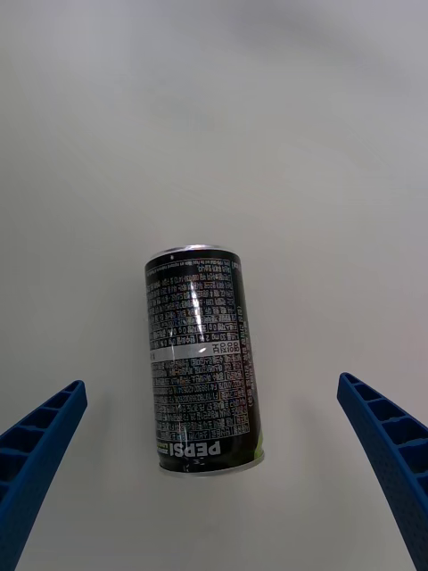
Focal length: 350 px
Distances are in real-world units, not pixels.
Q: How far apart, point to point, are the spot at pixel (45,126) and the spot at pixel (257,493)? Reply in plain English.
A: 253 millimetres or so.
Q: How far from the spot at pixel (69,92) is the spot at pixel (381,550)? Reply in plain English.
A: Straight line: 345 millimetres.
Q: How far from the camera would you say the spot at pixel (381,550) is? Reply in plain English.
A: 207 millimetres from the camera.
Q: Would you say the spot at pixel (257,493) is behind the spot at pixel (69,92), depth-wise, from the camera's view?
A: No
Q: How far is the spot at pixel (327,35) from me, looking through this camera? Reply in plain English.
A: That's 306 millimetres.
